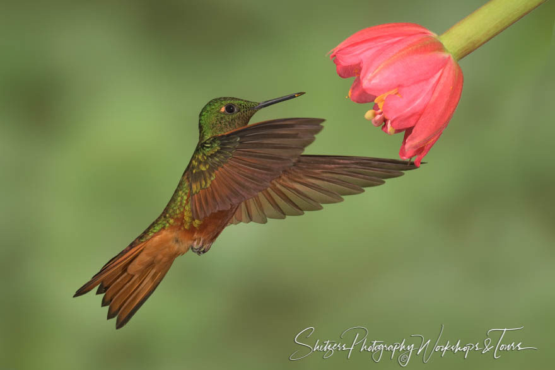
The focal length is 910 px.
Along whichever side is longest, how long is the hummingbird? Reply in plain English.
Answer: Tip to tip, the hummingbird measures about 13.0 cm.
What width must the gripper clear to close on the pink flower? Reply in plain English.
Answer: The breadth of the pink flower is about 3.8 cm.
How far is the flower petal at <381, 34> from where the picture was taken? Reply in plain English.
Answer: The z-distance from the camera to the flower petal at <381, 34> is 27.4 cm.
